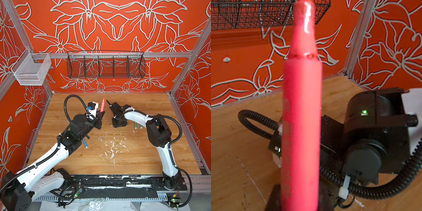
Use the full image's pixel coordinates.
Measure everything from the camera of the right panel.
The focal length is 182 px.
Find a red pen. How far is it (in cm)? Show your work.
Pixel: (302, 102)
Edge pixels: (282, 120), (320, 121)
Size in the image = sqrt((320 - 282)**2 + (121 - 120)**2) = 38 px
Actual size ~ 1.4 cm
Distance = focal length * actual size / size in the image = 182 * 1.4 / 38 = 6.7 cm
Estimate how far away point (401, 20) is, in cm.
67.9
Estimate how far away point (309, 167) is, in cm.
6.4
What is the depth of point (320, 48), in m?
0.75
